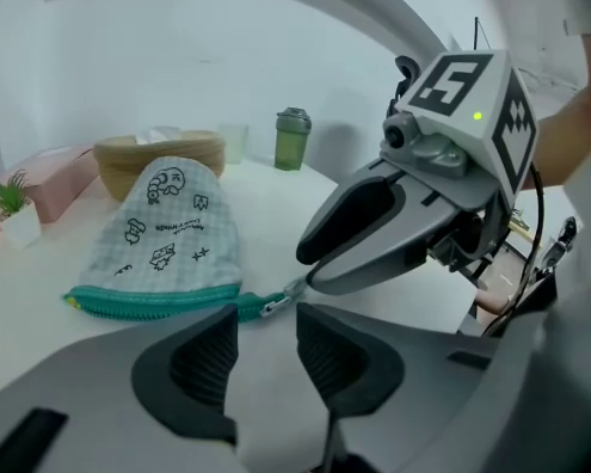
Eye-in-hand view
Where along the depth axis is the zipper near [152, 303], counting from the camera (millimeters)? Roughly is fine. Answer: 95 mm.
Estimate the distance that separates the zipper near [152, 303] and the point at [327, 164]. [millimeters] Roughly is fine. Answer: 820 mm.
For this image, determine the depth of the point at [327, 164]. [millimeters] Roughly is fine. Answer: 782 mm.
How far away does the point at [294, 223] sit from the point where this was shot (millimeters)? Roughly is fine. Answer: 248 mm.
Give me the range from the camera to the point at [194, 189]. [millimeters] Roughly is fine. Answer: 169 mm.
I want to know how far the point at [202, 324] is from the camera. [millimeters] Roughly is fine. Answer: 67 mm.
Compute the depth of the point at [275, 380] in camera coordinates. [millimeters] Roughly is fine. Answer: 97 mm.
What is the distance between the camera and the point at [197, 166] (millimeters)? Roughly is fine. Answer: 173 mm.
